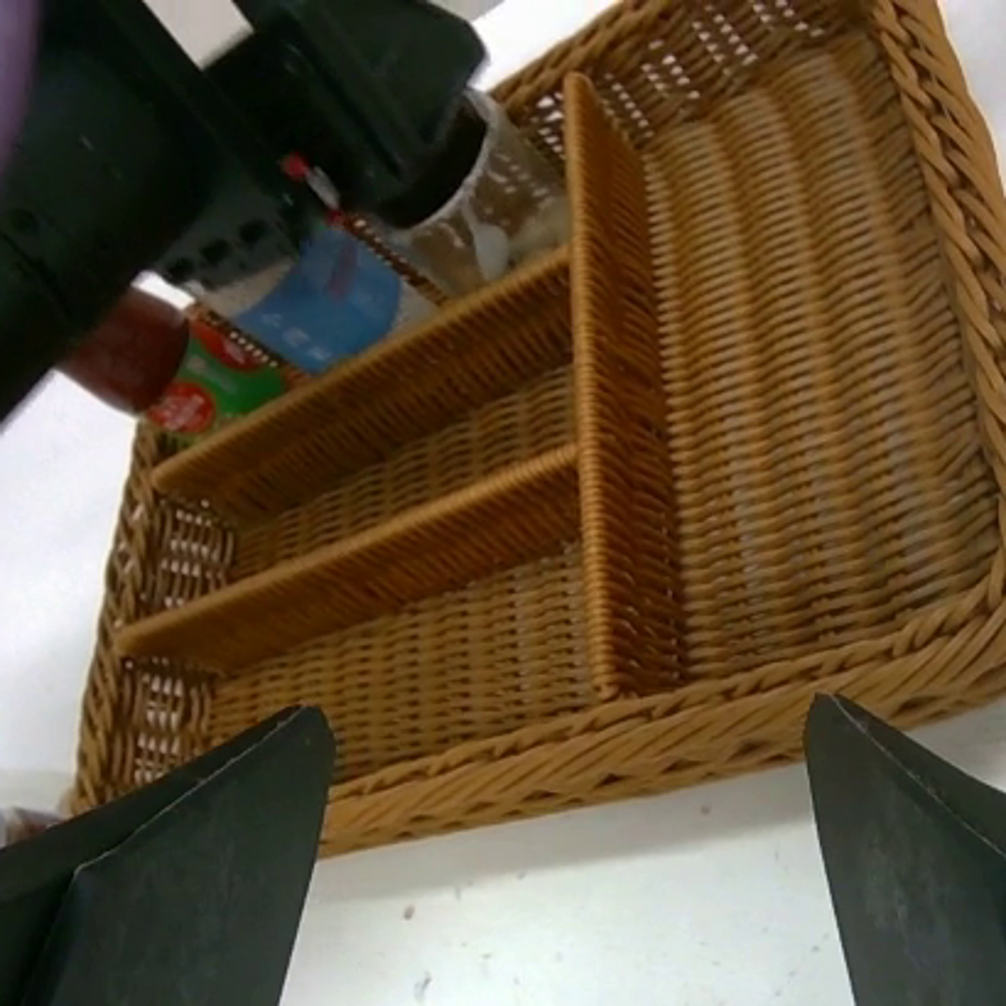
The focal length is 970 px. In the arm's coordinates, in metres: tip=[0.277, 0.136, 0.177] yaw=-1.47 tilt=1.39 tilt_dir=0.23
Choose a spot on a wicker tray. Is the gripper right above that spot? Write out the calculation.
Wicker tray: pixel (727, 464)
Spot straight below the gripper: (916, 877)
Gap right in the picture ~ -0.037 m
Gap up in the picture ~ 0.141 m
Picture right, in the arm's axes = (cos(yaw), sin(yaw)) = (cos(-1.47), sin(-1.47)) = (0.101, -0.995)
Picture up, in the arm's axes = (-sin(yaw), cos(yaw)) = (0.995, 0.101)
Move = gap right * picture right + gap up * picture up = -0.037 * (0.101, -0.995) + 0.141 * (0.995, 0.101) = (0.137, 0.051) m
Goal = tip + move = (0.277, 0.136) + (0.137, 0.051) = (0.414, 0.187) m
Distance to move = sqrt(0.137**2 + 0.051**2) = 0.146 m
Lined up (within 0.02 m)? 0.146 >= 0.02, so no
